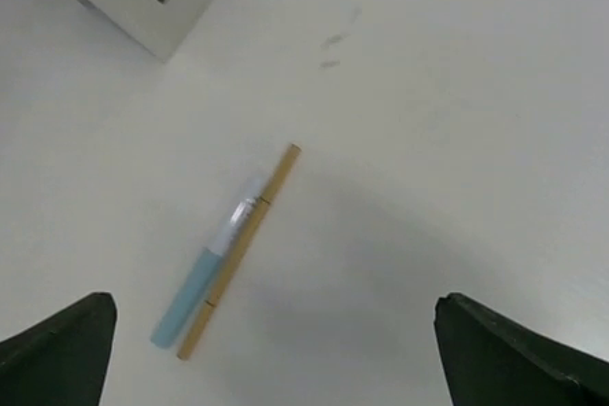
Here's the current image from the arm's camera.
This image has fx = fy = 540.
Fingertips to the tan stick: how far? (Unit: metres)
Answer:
0.195 m
